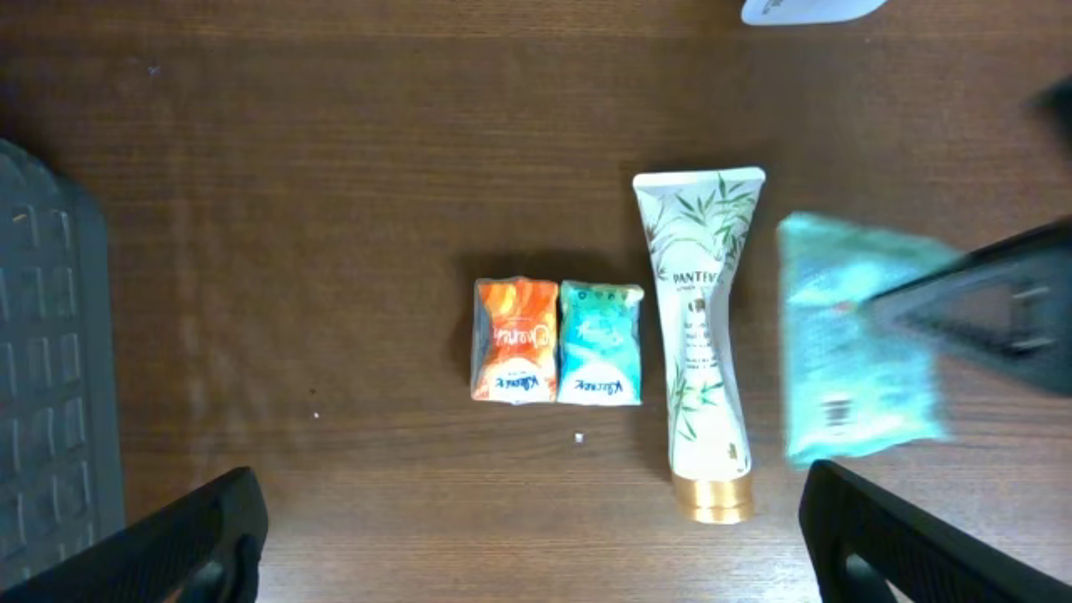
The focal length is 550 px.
Operator: To increase the gap between the teal packet seen at (600, 307) and the teal pouch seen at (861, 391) by moving only the teal packet seen at (600, 307), do I sweep it left or right in the image?
Robot: Left
Operator: If someone pokes the left side of the orange tissue pack from the camera's perspective, does it slide farther or closer with respect to the tube?
Robot: Closer
Operator: If I exchange the positions of the teal pouch and the tube, which way does the teal pouch travel in this photo, left or right?
Robot: Left
